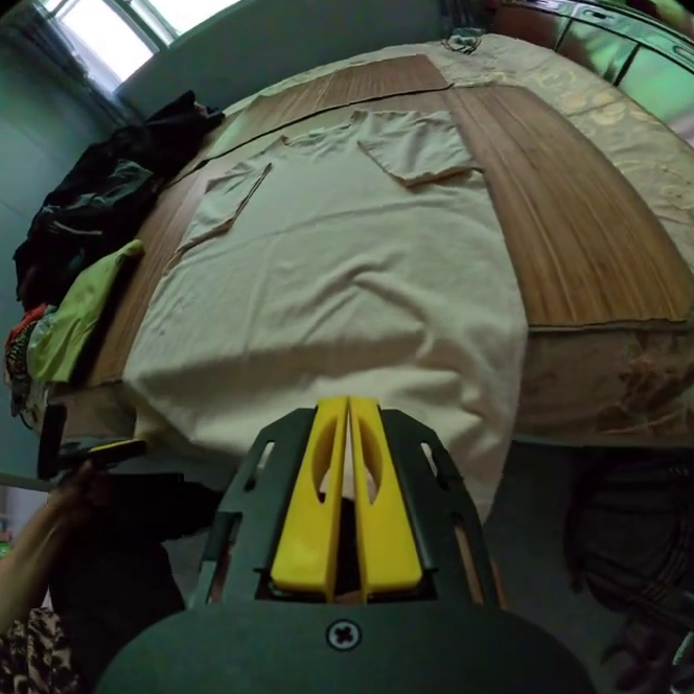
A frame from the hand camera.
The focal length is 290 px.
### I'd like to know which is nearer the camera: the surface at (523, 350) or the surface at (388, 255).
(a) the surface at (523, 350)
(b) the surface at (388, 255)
a

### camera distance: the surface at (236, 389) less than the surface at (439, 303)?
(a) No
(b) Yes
a

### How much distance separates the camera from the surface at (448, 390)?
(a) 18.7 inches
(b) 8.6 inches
b

